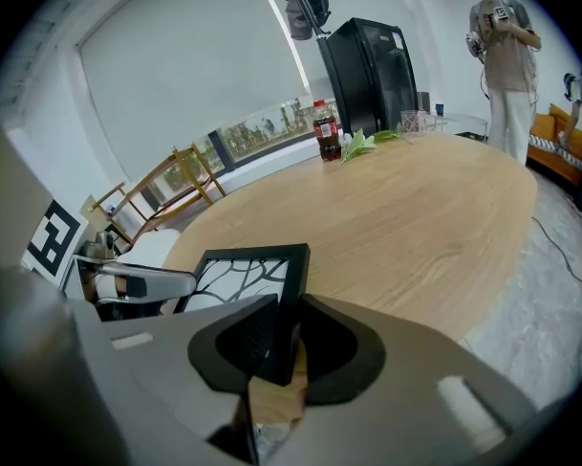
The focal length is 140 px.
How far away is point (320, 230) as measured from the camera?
187mm

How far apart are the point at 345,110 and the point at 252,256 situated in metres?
0.831

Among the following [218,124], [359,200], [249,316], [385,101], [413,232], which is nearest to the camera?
[249,316]

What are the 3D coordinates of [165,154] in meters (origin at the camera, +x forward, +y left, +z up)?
(0.834, 1.004, 0.609)

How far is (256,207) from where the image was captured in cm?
29.7

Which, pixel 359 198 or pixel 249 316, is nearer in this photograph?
pixel 249 316

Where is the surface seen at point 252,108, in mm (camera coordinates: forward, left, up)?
(824, 281, 905)

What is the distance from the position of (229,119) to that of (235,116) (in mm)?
48

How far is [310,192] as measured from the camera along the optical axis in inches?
10.48

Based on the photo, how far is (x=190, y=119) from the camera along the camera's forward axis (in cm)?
74.4

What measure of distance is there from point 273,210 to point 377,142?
40.8 centimetres

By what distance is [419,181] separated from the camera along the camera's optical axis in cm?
18.5

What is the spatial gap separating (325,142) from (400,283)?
0.354 meters

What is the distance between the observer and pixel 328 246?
0.164m

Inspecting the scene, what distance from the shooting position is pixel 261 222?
0.248m

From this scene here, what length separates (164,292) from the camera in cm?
11.5

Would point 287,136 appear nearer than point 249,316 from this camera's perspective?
No

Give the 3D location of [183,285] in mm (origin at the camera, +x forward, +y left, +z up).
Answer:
(134, 118, -60)

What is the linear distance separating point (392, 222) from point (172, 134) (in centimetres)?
139.7

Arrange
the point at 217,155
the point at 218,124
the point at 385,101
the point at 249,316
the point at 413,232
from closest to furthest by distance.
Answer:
the point at 249,316 → the point at 413,232 → the point at 385,101 → the point at 218,124 → the point at 217,155

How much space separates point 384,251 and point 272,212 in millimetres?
189

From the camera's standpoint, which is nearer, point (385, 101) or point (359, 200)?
point (359, 200)

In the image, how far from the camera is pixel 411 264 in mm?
112
